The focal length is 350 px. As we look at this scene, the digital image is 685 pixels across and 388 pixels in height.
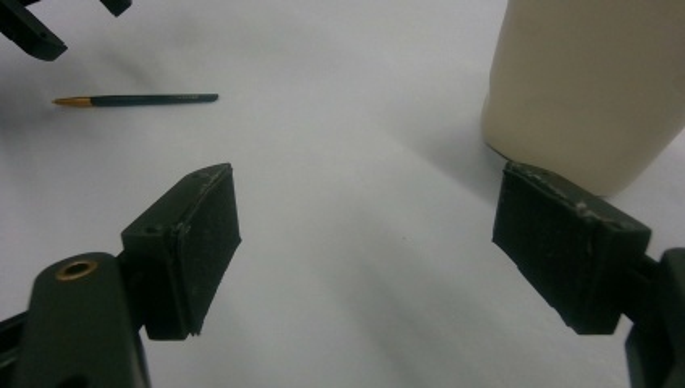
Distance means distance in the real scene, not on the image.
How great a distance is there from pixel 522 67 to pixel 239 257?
6.49 inches

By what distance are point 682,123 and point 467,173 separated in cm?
8.8

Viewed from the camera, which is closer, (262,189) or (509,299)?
(509,299)

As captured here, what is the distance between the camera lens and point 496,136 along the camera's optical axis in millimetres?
192

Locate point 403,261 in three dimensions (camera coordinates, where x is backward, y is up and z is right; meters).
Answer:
(-0.172, -0.032, 0.030)

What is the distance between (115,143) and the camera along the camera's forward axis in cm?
25.9

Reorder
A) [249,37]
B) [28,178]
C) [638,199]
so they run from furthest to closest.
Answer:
[249,37]
[28,178]
[638,199]

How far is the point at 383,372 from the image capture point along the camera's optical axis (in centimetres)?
14.3

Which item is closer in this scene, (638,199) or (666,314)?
(666,314)

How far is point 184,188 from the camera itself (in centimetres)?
8.6

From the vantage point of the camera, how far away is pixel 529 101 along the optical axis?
16.2 cm

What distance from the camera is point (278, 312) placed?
0.166 meters

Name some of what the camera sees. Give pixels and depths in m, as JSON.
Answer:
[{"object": "pen", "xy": [138, 101], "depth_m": 0.282}, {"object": "cup", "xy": [590, 83], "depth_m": 0.138}]

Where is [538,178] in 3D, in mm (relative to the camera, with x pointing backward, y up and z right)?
(-87, 4, 49)

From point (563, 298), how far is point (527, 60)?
0.371ft

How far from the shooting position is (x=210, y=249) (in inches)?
3.37

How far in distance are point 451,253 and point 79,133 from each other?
288 mm

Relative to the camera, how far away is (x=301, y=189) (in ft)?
0.683
